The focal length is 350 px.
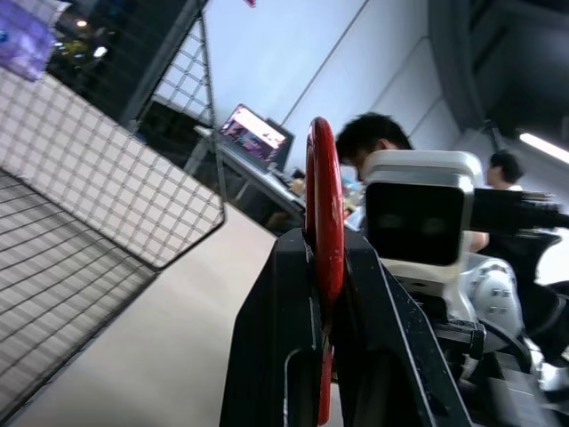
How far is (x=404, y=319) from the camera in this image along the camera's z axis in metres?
0.063

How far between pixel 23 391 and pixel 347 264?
158 mm

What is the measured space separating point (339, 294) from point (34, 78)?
604 mm

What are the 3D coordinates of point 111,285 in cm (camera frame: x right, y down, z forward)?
(-12.0, 4.8, 24.3)

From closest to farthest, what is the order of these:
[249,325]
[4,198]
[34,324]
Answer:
[249,325], [34,324], [4,198]

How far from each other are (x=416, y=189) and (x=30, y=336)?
19.4 centimetres

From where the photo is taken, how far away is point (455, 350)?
0.168 m

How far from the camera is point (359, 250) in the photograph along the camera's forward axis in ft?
0.242

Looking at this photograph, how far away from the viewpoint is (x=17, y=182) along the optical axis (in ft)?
0.942

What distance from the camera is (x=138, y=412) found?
16.9 cm

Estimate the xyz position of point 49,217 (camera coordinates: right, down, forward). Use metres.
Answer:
(-0.184, 0.001, 0.271)

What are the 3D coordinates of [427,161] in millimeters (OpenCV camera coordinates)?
(57, -22, 139)

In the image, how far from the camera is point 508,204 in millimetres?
139

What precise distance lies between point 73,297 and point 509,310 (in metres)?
0.276

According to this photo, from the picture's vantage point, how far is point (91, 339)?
191 mm

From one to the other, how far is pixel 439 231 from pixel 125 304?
19.9cm

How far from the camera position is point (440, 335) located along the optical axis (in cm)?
16.9

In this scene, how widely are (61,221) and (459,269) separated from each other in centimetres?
28.4

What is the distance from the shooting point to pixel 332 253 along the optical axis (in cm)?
6.8

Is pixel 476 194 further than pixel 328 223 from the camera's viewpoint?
Yes

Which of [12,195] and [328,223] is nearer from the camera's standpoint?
[328,223]

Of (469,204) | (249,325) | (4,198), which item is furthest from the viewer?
(4,198)

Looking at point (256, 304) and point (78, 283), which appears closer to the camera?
point (256, 304)
